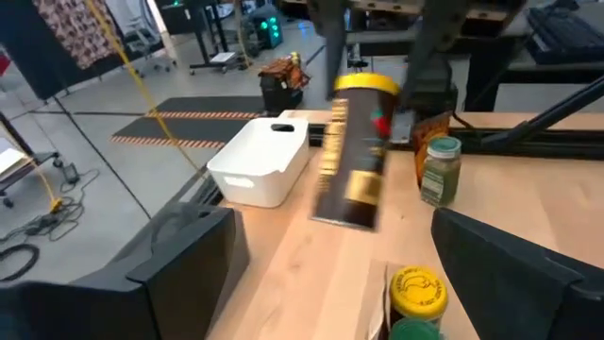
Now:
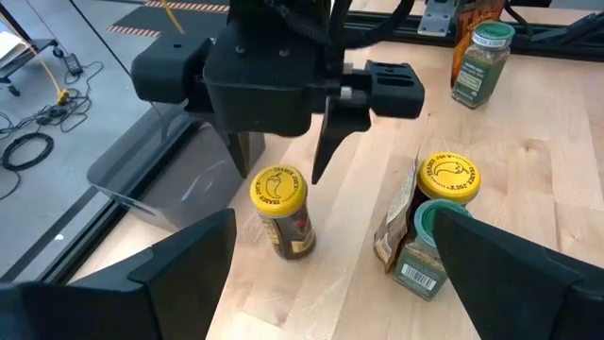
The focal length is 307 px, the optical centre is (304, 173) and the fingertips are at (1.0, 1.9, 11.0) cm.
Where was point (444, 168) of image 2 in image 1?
[413, 283]
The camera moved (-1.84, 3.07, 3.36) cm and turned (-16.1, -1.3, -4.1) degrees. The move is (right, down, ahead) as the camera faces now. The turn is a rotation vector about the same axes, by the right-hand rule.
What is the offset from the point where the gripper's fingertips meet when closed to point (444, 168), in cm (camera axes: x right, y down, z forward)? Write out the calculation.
Same point in image 1: (413, 283)
Lens distortion: small
With the camera's turn undone = (413, 283) rotated by (16.1, 1.3, 4.1) degrees = (409, 200)
Shift in x = 409 - 444 = -35 px
Pixels from centre = 409 - 304 = 105 px
Depth = (focal length * move right - pixels from centre * move ahead) / shift = (307 * (-1.84) - 105 * 3.36) / (-35) = (-564.88 - 352.8) / (-35) = -917.68 / (-35) = 26.2 cm
Right of the camera ≈ 12.1 cm
Down from the camera ≈ -0.4 cm
Offset = (right, down, depth) - fingertips = (12.1, -0.4, 26.2) - (1.0, 1.9, 11.0) = (11.1, -2.3, 15.2) cm
Is that point where the fingertips would close? no
